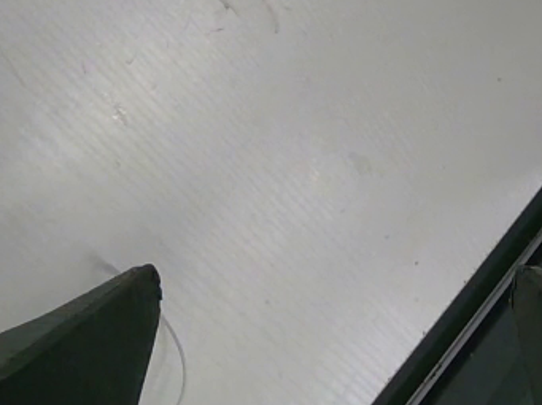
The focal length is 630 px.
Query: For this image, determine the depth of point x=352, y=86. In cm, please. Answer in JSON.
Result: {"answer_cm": 35.5}
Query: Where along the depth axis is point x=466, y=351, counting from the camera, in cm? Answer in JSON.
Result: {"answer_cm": 41.0}
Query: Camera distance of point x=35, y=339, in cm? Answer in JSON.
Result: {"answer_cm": 10.2}
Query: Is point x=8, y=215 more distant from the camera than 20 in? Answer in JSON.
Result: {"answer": false}
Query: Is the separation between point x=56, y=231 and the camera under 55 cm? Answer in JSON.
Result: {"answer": true}
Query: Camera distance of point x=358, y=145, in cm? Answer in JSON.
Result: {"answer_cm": 36.0}
